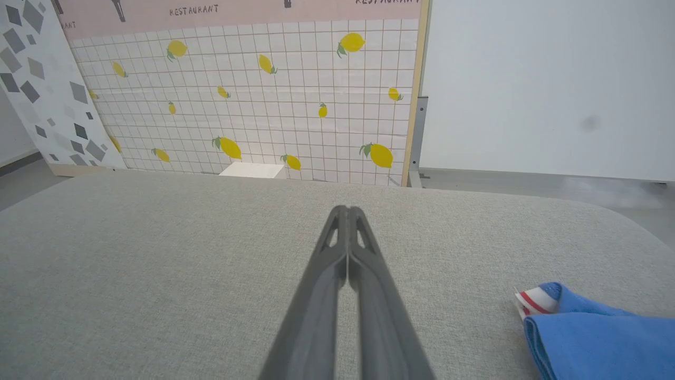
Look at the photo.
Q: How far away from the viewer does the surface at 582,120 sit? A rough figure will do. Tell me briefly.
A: Roughly 90 cm from the viewpoint.
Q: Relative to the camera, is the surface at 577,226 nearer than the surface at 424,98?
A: Yes
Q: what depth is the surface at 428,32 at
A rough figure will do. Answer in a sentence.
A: I'd estimate 85 cm.
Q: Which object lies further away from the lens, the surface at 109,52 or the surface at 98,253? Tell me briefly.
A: Farther: the surface at 109,52
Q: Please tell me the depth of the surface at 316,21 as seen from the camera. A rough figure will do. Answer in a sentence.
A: It's about 75 cm away.
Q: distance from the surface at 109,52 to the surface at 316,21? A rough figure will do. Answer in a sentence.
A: My estimate is 78 cm.
